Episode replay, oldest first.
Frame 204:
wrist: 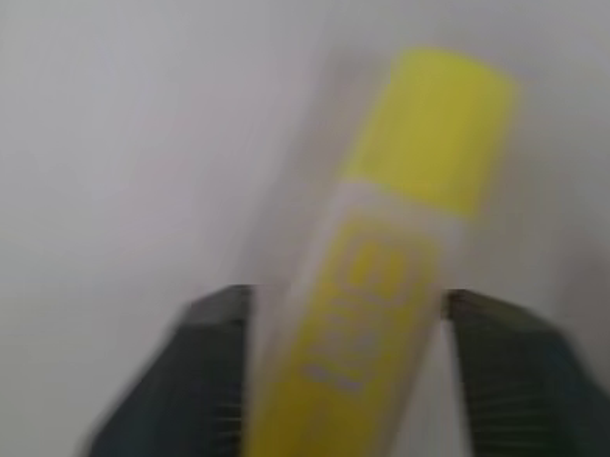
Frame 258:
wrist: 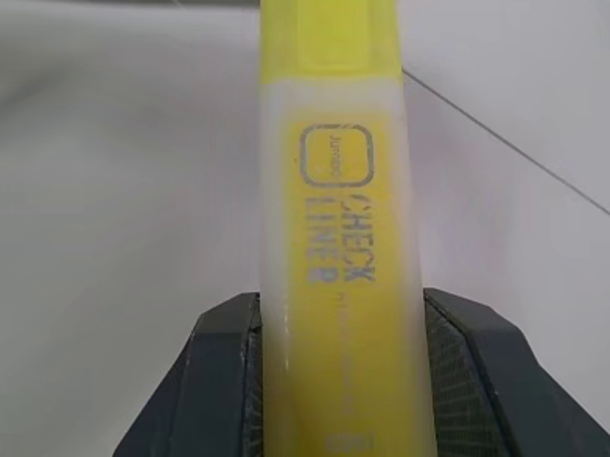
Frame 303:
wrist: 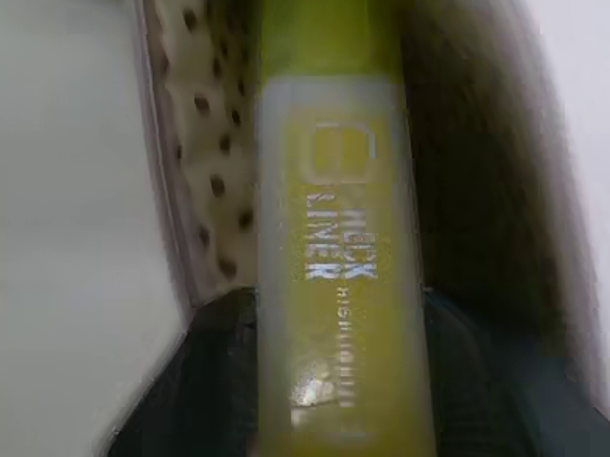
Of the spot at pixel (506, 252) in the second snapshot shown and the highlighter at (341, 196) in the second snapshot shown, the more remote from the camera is the spot at pixel (506, 252) in the second snapshot shown.
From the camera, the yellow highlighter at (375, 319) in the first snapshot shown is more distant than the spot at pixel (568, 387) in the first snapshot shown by 0.027 metres.
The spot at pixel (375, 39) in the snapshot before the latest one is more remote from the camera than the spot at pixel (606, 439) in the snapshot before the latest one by 0.044 metres.
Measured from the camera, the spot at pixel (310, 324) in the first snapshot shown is 0.095 metres away.
